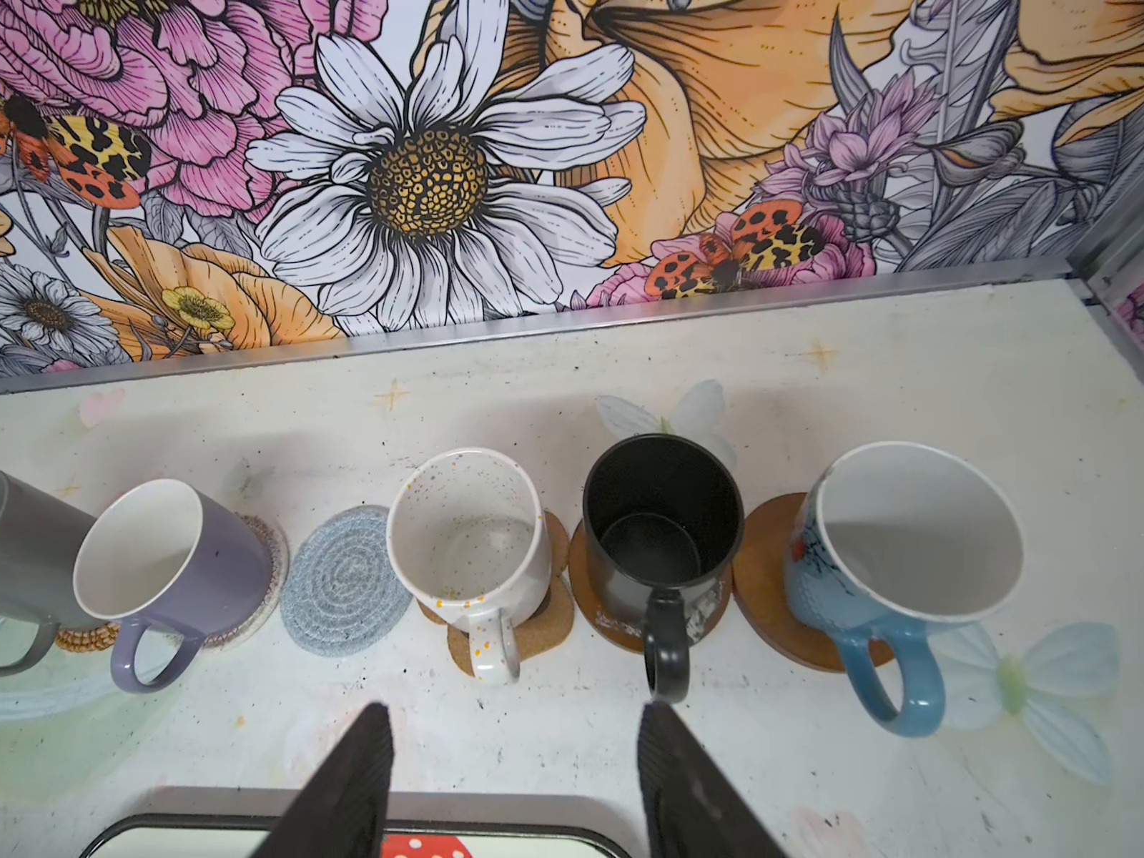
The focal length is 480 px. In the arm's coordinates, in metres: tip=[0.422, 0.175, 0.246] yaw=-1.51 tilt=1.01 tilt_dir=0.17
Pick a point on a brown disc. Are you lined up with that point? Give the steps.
Brown disc: at (576, 587)
Where the gripper would land if lowered straight down: (577, 747)
Error right in the picture ≈ 0.006 m
Error up in the picture ≈ 0.090 m
Picture right, in the arm's axes = (cos(yaw), sin(yaw)) = (cos(-1.51), sin(-1.51)) = (0.061, -0.998)
Picture up, in the arm's axes = (-sin(yaw), cos(yaw)) = (0.998, 0.061)
Move = error right · picture right + error up · picture up = 0.006 · (0.061, -0.998) + 0.090 · (0.998, 0.061) = (0.090, 0.000) m
Target = tip + move = (0.422, 0.175) + (0.090, 0.000) = (0.512, 0.175) m
Length of the move = √(0.090² + 0.000²) = 0.090 m
Lined up (within 0.02 m)? 0.090 ≥ 0.02, so no
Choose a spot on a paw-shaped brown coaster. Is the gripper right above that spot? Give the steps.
Paw-shaped brown coaster: at (543, 631)
Where the gripper would land if lowered straight down: (577, 747)
Error right in the picture ≈ -0.019 m
Error up in the picture ≈ 0.064 m
Picture right, in the arm's axes = (cos(yaw), sin(yaw)) = (cos(-1.51), sin(-1.51)) = (0.061, -0.998)
Picture up, in the arm's axes = (-sin(yaw), cos(yaw)) = (0.998, 0.061)
Move = error right · picture right + error up · picture up = -0.019 · (0.061, -0.998) + 0.064 · (0.998, 0.061) = (0.063, 0.023) m
Target = tip + move = (0.422, 0.175) + (0.063, 0.023) = (0.485, 0.198) m
Length of the move = √(0.063² + 0.023²) = 0.067 m
Lined up (within 0.02 m)? 0.067 ≥ 0.02, so no
